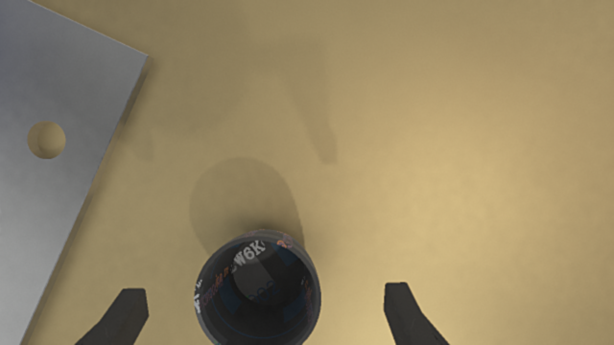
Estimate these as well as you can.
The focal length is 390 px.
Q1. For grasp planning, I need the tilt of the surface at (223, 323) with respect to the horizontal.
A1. 85°

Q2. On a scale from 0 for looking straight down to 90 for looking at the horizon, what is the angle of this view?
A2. 2°

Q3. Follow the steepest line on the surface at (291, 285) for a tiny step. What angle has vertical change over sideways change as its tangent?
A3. 0°

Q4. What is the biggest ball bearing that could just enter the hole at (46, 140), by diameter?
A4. 22 mm

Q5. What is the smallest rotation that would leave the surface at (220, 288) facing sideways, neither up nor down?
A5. 9°

